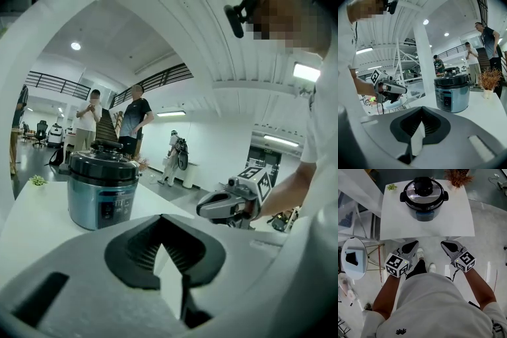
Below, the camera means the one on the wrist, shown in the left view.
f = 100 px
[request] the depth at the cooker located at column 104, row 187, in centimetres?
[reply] 21.1cm
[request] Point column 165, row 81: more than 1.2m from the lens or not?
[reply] yes
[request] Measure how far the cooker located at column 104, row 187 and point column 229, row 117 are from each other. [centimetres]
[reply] 350.1cm
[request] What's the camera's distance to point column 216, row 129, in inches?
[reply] 111.9in
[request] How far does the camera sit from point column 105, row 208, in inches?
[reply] 8.7in
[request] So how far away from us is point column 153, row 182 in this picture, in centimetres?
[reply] 276.0cm
